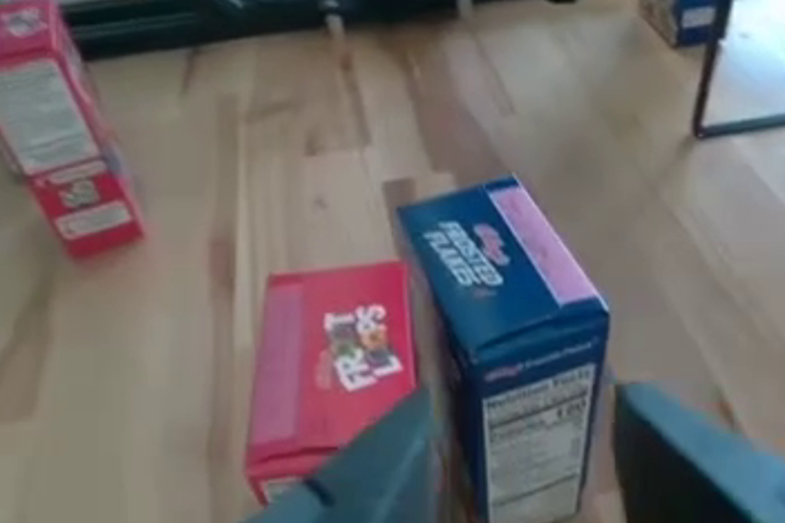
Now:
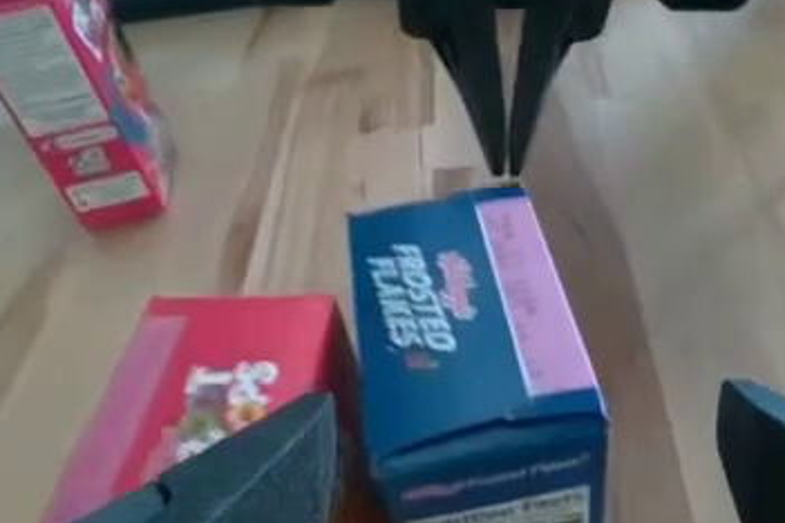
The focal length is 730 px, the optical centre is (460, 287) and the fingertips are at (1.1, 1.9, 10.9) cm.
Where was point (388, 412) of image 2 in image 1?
[470, 324]
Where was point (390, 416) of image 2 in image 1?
[472, 326]
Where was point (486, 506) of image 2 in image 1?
[532, 383]
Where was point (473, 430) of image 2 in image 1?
[528, 328]
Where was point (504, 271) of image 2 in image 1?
[520, 233]
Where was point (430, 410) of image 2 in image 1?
[498, 319]
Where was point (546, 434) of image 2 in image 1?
[572, 327]
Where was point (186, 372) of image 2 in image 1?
[321, 317]
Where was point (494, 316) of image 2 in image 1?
[522, 260]
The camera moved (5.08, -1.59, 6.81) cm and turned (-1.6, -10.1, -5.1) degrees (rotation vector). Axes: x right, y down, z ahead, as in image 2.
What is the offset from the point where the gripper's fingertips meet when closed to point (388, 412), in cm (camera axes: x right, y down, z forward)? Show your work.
Same point in image 1: (470, 324)
Lens distortion: small
Without the rotation = (470, 324) rotated by (1.6, 10.1, 5.1) degrees = (598, 311)
Shift in x = 598 - 388 = 210 px
Pixels from centre = 598 - 460 = 138 px
Depth = (focal length × move right - pixels from centre × move ahead) / shift = (730 × 5.08 - 138 × 6.81) / 210 = (3708.4 - 939.78) / 210 = 2768.62 / 210 = 13.2 cm
Right of the camera = (x - centre x) × depth / focal length = (388 - 460) × 13.2 / 730 = -1.3 cm
Down from the camera = (y - centre y) × depth / focal length = (412 - 287) × 13.2 / 730 = 2.3 cm
Offset = (right, down, depth) - fingertips = (-1.3, 2.3, 13.2) - (1.1, 1.9, 10.9) = (-2.4, 0.4, 2.3) cm
Would closing now pinch that exact spot? no
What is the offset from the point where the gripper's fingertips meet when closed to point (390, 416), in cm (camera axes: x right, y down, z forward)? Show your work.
Same point in image 1: (472, 326)
Lens distortion: small
Without the rotation = (472, 326) rotated by (1.6, 10.1, 5.1) degrees = (599, 313)
Shift in x = 599 - 390 = 209 px
Pixels from centre = 599 - 460 = 139 px
Depth = (focal length × move right - pixels from centre × move ahead) / shift = (730 × 5.08 - 139 × 6.81) / 209 = (3708.4 - 946.59) / 209 = 2761.81 / 209 = 13.2 cm
Right of the camera = (x - centre x) × depth / focal length = (390 - 460) × 13.2 / 730 = -1.3 cm
Down from the camera = (y - centre y) × depth / focal length = (416 - 287) × 13.2 / 730 = 2.3 cm
Offset = (right, down, depth) - fingertips = (-1.3, 2.3, 13.2) - (1.1, 1.9, 10.9) = (-2.4, 0.4, 2.3) cm
Would closing now pinch that exact spot? no
